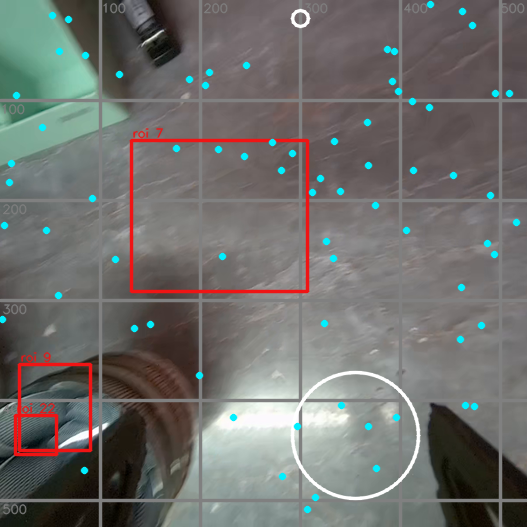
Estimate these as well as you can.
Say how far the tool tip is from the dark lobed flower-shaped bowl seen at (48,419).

7.5 inches.

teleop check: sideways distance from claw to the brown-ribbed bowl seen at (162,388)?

3.2 inches left.

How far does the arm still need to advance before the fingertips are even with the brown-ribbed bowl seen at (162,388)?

3.0 inches.

